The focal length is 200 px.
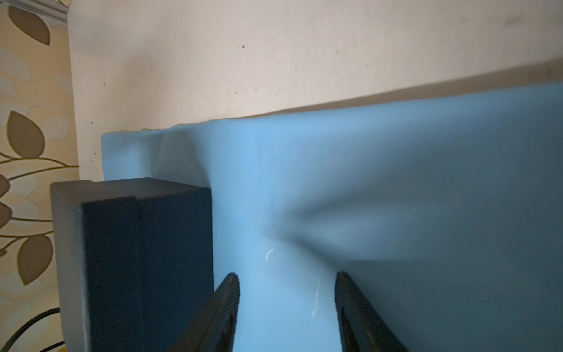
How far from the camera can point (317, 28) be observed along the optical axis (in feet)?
0.316

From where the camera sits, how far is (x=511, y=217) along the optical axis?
0.062 metres

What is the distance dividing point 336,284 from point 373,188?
44 mm

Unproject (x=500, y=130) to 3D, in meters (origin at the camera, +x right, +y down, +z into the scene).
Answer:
(0.068, -0.012, 0.062)

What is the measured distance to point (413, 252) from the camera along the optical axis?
78 mm

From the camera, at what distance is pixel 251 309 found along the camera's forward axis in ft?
0.442

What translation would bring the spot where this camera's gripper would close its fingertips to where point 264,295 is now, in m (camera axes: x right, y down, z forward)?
(-0.014, 0.023, 0.032)

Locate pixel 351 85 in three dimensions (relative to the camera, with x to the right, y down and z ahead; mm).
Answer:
(30, -36, 88)

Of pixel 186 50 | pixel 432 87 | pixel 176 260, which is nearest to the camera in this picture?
pixel 432 87

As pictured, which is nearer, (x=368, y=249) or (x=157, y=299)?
(x=368, y=249)

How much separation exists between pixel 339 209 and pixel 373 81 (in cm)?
5.5

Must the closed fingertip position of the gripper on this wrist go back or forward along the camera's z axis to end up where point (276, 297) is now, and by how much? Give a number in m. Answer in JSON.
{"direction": "forward", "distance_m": 0.026}

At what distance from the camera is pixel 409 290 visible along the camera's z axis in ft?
0.262

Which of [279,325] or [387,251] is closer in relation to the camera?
[387,251]

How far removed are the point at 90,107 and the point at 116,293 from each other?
457 millimetres

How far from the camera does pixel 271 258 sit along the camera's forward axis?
121 mm

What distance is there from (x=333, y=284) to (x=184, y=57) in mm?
195

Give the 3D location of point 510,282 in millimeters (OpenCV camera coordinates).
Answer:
(73, 33, 64)

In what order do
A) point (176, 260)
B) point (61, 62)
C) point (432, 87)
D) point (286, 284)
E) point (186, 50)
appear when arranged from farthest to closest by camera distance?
1. point (61, 62)
2. point (186, 50)
3. point (176, 260)
4. point (286, 284)
5. point (432, 87)

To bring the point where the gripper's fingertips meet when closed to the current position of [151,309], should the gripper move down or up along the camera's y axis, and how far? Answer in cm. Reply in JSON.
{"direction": "down", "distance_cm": 3.1}

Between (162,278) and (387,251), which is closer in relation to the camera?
(387,251)

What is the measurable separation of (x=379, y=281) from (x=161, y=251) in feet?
0.424

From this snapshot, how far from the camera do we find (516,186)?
0.202 ft

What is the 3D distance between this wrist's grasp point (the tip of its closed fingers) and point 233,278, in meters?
0.026

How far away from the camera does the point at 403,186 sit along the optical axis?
79 millimetres

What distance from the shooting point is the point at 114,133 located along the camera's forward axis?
11.36 inches

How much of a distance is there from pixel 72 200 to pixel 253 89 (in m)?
0.112
